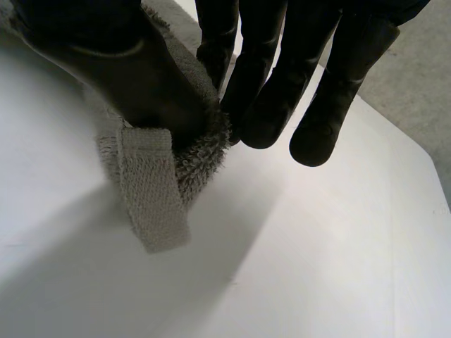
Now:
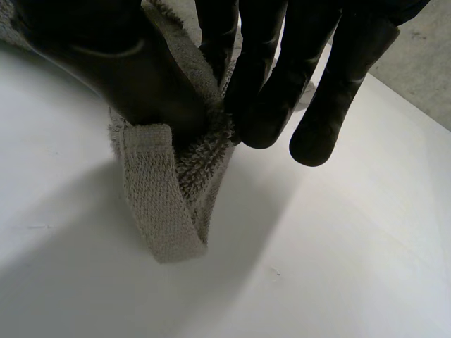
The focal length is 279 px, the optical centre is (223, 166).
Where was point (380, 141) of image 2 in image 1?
[346, 155]
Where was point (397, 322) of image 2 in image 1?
[339, 327]
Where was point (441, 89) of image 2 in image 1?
[409, 103]
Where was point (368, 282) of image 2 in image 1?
[316, 291]
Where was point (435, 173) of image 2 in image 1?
[396, 185]
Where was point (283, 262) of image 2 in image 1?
[238, 274]
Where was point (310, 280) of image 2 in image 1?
[262, 291]
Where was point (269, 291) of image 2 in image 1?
[222, 301]
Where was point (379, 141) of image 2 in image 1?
[344, 155]
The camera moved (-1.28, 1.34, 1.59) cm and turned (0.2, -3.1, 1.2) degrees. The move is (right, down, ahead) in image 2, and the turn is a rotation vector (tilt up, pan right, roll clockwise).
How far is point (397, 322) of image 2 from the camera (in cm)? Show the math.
Match in image 1: (339, 327)
Lens distortion: small
With the camera's turn undone = (339, 327) rotated by (-0.2, 3.1, -1.2) degrees = (361, 330)
Disparity in x = 361 − 397 = -36 px
Pixels from centre = 361 − 223 = 138 px
Depth = (focal length × move right − pixels from centre × move ahead) ÷ disparity = (279 × (-1.28) − 138 × 1.59) ÷ (-36) = (-357.12 − 219.42) ÷ (-36) = -576.54 ÷ (-36) = 16.0 cm
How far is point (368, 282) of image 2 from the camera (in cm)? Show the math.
Match in image 1: (316, 291)
Lens distortion: small
With the camera's turn undone = (316, 291) rotated by (-0.2, 3.1, -1.2) degrees = (336, 293)
Disparity in x = 336 − 368 = -32 px
Pixels from centre = 336 − 223 = 113 px
Depth = (focal length × move right − pixels from centre × move ahead) ÷ disparity = (279 × (-1.28) − 113 × 1.59) ÷ (-32) = (-357.12 − 179.67) ÷ (-32) = -536.79 ÷ (-32) = 16.8 cm
